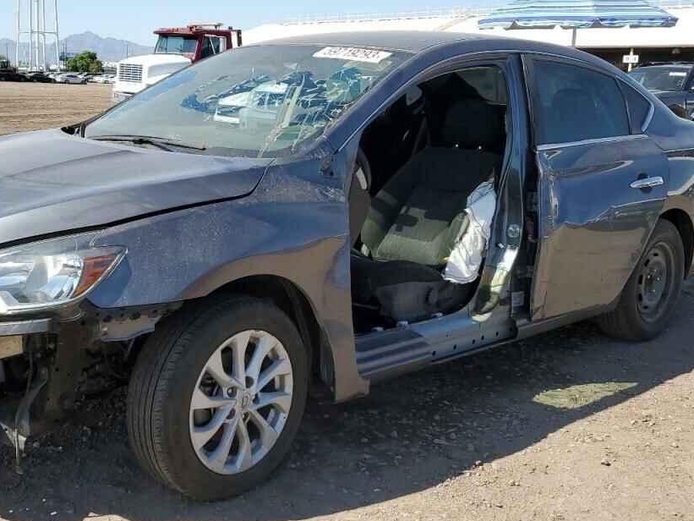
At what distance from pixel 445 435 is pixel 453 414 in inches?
10.2

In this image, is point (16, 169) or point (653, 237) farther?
point (653, 237)

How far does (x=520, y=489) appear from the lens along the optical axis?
3.74 meters

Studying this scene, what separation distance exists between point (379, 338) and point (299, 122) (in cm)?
103

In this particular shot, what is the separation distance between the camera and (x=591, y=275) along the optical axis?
4.94m

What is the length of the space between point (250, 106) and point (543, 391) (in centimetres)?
221

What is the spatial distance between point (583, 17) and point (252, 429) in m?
13.0

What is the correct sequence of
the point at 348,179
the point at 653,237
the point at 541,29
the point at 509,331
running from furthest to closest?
the point at 541,29 → the point at 653,237 → the point at 509,331 → the point at 348,179

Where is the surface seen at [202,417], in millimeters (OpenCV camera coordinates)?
(-541, 586, 3272)

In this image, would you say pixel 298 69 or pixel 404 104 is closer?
pixel 298 69

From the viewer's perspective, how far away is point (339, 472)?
3732 mm

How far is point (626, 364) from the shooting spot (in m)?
5.37

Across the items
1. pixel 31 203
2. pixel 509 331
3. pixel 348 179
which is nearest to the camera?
pixel 31 203

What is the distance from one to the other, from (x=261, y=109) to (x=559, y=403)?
7.17 ft

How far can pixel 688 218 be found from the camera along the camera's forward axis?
578 cm

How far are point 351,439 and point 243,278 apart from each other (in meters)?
1.09

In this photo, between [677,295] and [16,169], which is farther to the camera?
[677,295]

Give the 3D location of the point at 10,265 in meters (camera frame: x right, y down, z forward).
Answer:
(-1.12, 0.01, 2.88)

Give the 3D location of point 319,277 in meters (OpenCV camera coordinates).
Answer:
(-0.11, 0.07, 3.53)

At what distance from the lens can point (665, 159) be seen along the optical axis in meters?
5.45

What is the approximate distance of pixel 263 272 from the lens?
3311 mm

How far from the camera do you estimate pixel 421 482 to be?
372cm

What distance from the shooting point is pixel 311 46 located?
4.41 meters
